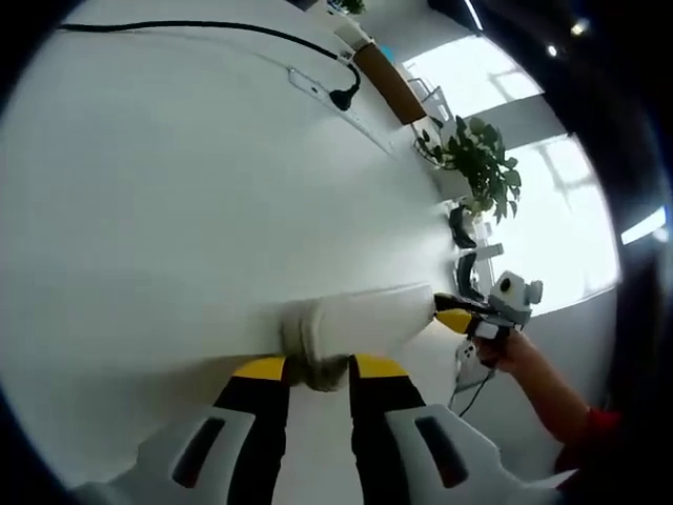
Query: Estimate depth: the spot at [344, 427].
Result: 14.3 cm
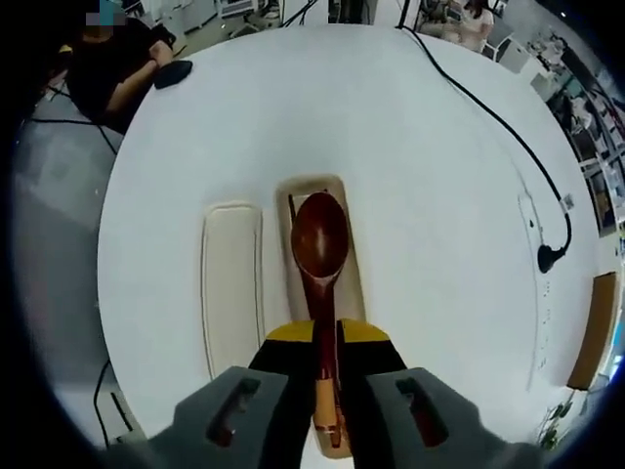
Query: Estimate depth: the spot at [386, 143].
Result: 18.4 cm
